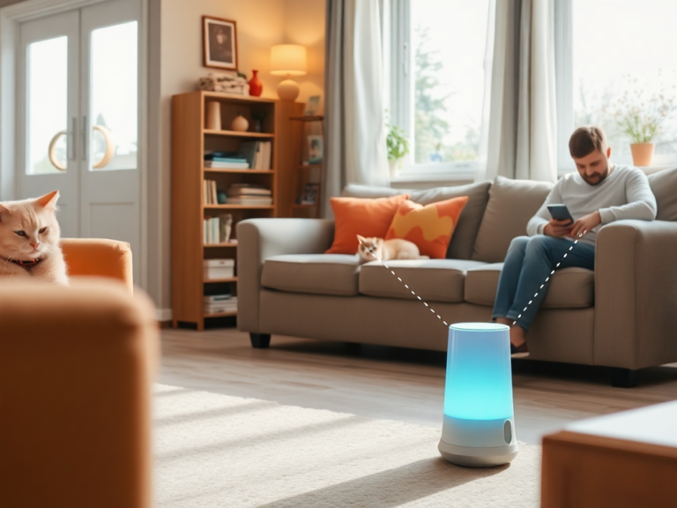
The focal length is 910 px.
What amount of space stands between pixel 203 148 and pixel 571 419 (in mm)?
3226

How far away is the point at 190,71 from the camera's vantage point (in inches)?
223

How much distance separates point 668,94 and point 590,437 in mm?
3927

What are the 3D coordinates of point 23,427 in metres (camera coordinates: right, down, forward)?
(-0.26, 0.14, 0.74)

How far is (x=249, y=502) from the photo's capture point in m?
1.90

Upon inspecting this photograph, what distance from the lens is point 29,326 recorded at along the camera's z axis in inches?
28.4

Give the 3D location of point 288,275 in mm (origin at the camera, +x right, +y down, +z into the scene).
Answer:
(-239, 104, 4377)

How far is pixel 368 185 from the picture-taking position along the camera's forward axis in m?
5.37

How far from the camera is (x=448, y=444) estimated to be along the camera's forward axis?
7.38 feet

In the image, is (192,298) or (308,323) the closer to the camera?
(308,323)

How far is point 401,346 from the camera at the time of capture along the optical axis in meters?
4.00

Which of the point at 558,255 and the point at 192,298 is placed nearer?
the point at 558,255

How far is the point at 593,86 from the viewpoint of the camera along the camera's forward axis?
4.79m

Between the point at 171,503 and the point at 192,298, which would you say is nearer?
the point at 171,503

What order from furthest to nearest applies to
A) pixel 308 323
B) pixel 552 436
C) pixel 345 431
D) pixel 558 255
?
pixel 308 323 > pixel 558 255 > pixel 345 431 > pixel 552 436

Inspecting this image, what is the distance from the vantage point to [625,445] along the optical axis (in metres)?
0.92

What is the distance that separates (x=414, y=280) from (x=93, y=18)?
343 centimetres

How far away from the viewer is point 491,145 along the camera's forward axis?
15.9 ft

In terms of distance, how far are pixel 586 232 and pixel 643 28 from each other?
155cm

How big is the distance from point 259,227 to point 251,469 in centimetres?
242

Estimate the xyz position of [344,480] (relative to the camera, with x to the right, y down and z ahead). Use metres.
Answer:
(0.01, 0.52, 2.09)

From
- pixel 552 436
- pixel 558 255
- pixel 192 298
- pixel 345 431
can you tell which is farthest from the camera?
pixel 192 298

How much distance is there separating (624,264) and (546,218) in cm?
59
